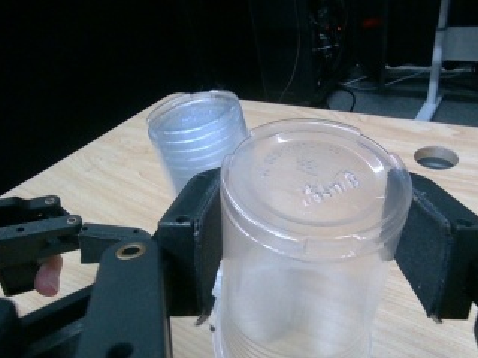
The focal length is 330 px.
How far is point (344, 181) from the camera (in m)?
0.09
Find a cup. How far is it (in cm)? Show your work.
Position in the image: (196, 124)
Edges: (159, 153), (241, 112)
Apparent size = sqrt((241 - 159)^2 + (153 - 112)^2) = 92 px
True size ≈ 4.7 cm
Depth = focal length * true size / apparent size = 330 * 4.7 / 92 = 16.9 cm
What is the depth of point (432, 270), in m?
0.08
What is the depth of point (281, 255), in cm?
7.4
